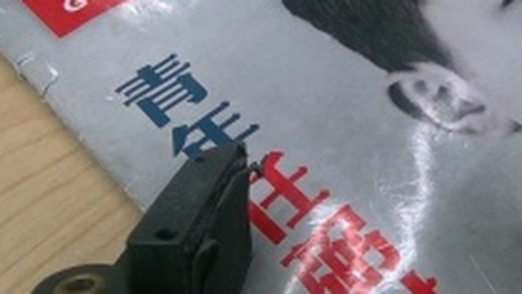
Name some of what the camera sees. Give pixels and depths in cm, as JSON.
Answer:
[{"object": "glossy cover", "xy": [503, 6], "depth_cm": 13.2}]

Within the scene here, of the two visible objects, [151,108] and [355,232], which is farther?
[151,108]

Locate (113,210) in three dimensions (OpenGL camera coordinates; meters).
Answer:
(-0.031, -0.014, -0.121)

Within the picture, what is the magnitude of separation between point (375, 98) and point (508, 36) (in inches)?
1.50

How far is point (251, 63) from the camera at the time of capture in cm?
13.4

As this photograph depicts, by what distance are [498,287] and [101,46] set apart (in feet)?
0.36

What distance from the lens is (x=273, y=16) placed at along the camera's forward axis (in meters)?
0.14

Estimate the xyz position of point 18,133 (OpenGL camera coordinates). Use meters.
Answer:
(-0.056, 0.003, -0.136)

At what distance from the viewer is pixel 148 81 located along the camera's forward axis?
5.39 inches

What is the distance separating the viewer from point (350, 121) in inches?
4.75

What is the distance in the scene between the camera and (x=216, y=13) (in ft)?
0.47

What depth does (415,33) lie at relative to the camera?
0.13m

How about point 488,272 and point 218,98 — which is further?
point 218,98

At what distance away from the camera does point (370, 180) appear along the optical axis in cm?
11.2

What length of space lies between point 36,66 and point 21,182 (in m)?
0.03

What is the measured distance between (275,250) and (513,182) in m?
0.05

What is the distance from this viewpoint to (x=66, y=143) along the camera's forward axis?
0.436 ft
